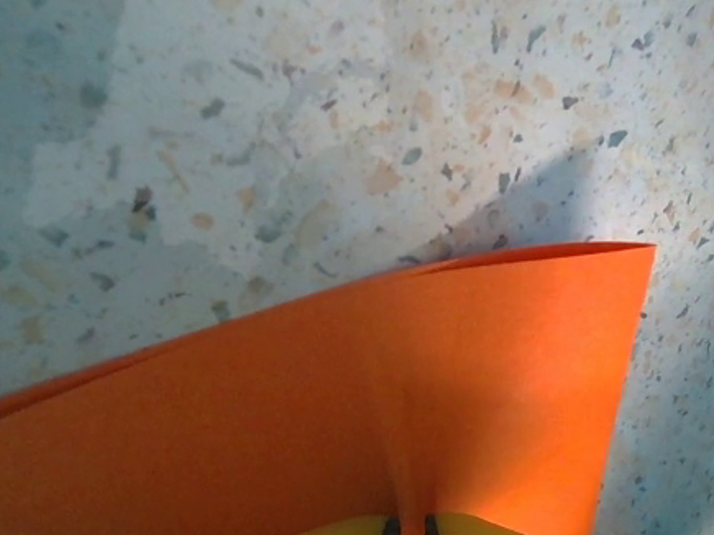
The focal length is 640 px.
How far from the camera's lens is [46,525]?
0.210 ft

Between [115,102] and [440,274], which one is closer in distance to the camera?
[115,102]

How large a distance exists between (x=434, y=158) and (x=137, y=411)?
4.3cm

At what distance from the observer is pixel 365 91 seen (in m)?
0.07

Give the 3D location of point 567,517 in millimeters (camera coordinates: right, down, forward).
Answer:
(38, 46, 111)

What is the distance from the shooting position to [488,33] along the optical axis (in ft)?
0.24

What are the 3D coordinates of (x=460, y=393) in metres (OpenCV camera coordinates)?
(0.014, 0.018, 0.088)

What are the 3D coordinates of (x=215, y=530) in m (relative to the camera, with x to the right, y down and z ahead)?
(-0.017, 0.031, 0.074)

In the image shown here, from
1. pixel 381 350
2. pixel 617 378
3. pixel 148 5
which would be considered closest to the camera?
pixel 148 5

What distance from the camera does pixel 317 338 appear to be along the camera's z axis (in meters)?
0.07

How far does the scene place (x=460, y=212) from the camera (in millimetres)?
79

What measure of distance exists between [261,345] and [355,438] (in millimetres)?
20

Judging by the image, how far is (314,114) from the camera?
66 mm

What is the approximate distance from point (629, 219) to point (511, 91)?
0.03 m

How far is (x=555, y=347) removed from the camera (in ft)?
0.31

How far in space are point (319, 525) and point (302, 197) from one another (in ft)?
0.14

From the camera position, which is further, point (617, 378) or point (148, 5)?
point (617, 378)

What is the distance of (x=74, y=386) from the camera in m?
0.06

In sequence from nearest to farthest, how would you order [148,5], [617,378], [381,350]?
[148,5] → [381,350] → [617,378]

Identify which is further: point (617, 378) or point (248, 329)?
point (617, 378)

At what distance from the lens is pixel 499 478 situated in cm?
9.8

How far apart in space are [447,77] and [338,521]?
5.8 cm
